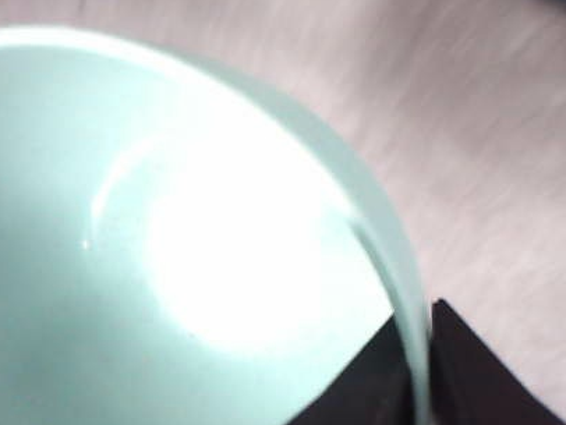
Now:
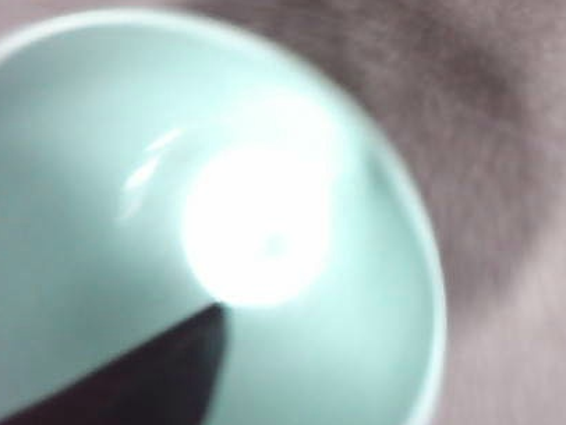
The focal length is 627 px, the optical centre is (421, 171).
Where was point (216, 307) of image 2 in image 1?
on the gripper
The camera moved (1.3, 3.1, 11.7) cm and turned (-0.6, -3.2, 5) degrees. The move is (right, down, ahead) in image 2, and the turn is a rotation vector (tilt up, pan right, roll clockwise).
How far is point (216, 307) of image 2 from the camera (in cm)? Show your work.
Match in image 1: it moves with the camera, so can't triangulate
Depth ~ 12.2 cm
